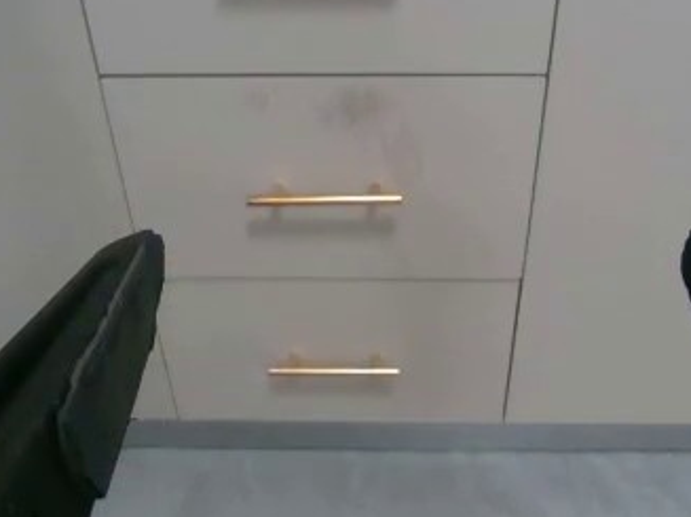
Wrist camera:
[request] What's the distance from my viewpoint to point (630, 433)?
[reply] 88.8cm.
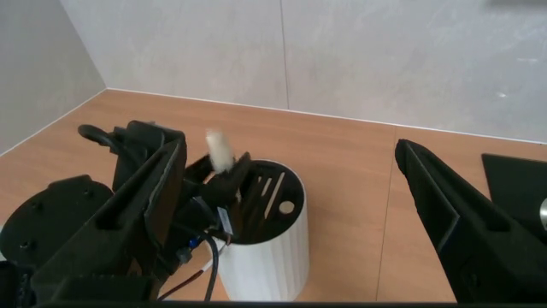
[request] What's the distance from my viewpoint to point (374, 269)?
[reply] 47.9cm.
